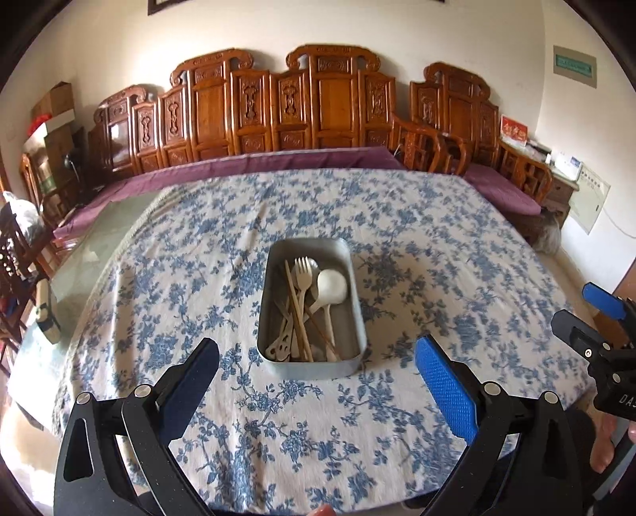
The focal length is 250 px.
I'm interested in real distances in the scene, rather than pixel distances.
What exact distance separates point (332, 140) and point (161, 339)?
1283mm

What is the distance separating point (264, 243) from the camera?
0.465m

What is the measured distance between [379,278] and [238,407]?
29.0 centimetres

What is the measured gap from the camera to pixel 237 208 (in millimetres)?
563

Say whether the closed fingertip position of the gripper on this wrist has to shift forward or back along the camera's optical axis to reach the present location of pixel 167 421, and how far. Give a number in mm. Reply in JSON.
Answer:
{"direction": "back", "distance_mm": 71}

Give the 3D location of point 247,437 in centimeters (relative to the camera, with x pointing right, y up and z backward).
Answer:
(-7.9, -18.9, -22.2)

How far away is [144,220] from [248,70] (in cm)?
105.3

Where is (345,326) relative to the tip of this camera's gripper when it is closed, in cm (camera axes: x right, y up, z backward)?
(3.8, -4.3, -20.0)

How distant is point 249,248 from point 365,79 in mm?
1236

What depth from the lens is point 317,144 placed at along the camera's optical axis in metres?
1.238

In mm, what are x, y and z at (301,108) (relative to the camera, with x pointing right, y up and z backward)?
(-88, 884, -1124)

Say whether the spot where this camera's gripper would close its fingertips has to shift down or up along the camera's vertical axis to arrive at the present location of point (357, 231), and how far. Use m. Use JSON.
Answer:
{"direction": "up", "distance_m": 0.114}

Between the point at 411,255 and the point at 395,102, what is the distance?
118.2cm

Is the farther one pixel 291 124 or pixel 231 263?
pixel 291 124

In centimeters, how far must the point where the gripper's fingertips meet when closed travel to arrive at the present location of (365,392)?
18.5

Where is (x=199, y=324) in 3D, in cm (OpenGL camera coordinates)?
(-17.8, -8.1, -33.2)

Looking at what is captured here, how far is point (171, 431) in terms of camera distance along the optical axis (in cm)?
6.0

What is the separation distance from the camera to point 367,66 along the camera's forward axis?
0.987 meters

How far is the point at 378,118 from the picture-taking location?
1164 millimetres

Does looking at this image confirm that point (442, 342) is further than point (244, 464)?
Yes

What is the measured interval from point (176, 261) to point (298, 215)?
0.282 meters

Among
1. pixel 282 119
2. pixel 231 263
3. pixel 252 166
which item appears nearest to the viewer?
pixel 231 263

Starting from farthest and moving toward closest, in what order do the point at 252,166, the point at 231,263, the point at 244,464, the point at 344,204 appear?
1. the point at 252,166
2. the point at 344,204
3. the point at 231,263
4. the point at 244,464

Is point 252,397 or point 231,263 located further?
point 231,263

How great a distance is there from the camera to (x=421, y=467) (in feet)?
0.620

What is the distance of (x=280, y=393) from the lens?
26.6 cm

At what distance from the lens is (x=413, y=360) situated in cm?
29.3
